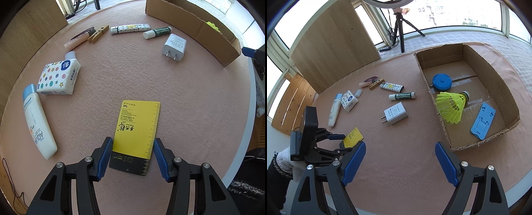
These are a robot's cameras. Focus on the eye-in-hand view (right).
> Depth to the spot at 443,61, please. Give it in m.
roughly 0.262 metres
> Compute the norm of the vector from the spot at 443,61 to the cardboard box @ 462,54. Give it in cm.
roughly 7.5 centimetres
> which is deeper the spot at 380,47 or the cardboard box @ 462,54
the spot at 380,47
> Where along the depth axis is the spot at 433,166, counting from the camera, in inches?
roughly 6.8 inches
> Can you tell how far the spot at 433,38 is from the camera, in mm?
roughly 377 millimetres
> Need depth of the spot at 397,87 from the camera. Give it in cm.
roughly 28.1 centimetres
